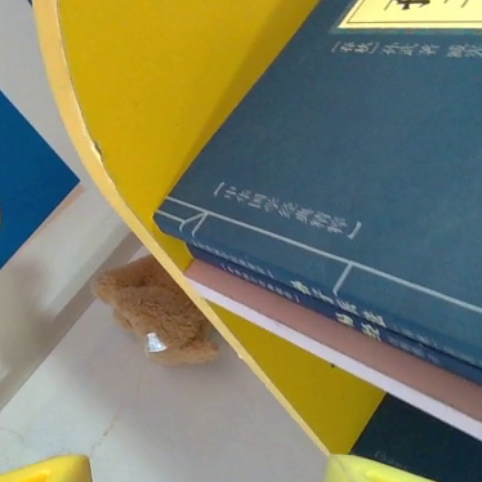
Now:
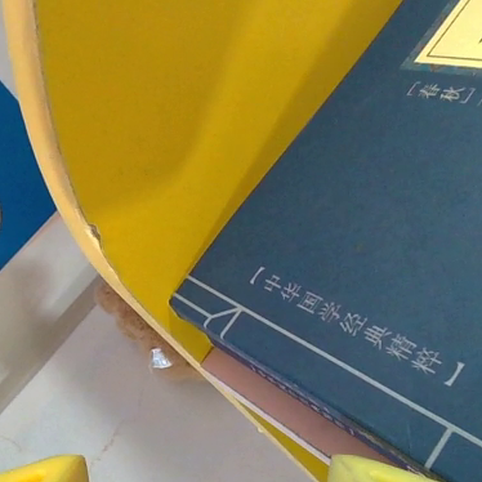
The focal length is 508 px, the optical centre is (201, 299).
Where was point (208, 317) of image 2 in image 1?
[182, 222]
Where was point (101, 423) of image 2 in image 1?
[100, 410]
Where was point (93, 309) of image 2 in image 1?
[91, 305]
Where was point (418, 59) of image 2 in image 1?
[340, 26]
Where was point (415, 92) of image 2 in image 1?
[337, 49]
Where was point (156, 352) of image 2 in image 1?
[151, 336]
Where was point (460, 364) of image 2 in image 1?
[359, 223]
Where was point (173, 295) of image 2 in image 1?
[156, 212]
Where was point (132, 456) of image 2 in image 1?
[131, 439]
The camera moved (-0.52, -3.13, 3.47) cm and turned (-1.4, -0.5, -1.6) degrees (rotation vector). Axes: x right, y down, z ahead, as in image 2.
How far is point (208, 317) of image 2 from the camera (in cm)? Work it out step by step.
In image 1: (182, 222)
Lens distortion: small
With the camera's turn undone = (182, 222) rotated by (1.4, 0.5, 1.6) degrees = (189, 209)
Shift in y = 209 - 317 = -108 px
Pixels from centre = 209 - 299 = -90 px
Depth = (focal length × move down - pixels from centre × move ahead) / shift = (508 × (-3.13) - (-90) × 3.47) / (-108) = (-1590.04 - (-312.3)) / (-108) = -1277.74 / (-108) = 11.8 cm
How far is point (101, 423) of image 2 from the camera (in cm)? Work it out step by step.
In image 1: (100, 410)
Lens distortion: small
With the camera's turn undone = (100, 410) rotated by (1.4, 0.5, 1.6) degrees = (102, 394)
Shift in y = 394 - 423 = -29 px
Pixels from centre = 394 - 299 = 95 px
Depth = (focal length × move down - pixels from centre × move ahead) / shift = (508 × (-3.13) - 95 × 3.47) / (-29) = (-1590.04 - 329.65) / (-29) = -1919.69 / (-29) = 66.2 cm
